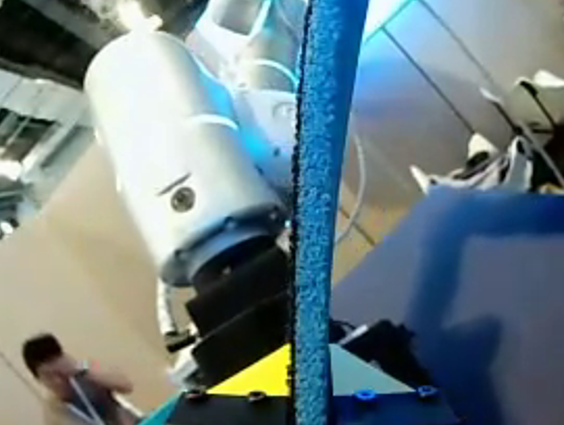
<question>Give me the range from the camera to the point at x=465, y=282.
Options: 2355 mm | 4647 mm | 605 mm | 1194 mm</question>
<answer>605 mm</answer>
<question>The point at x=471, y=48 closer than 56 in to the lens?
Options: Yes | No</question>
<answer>No</answer>
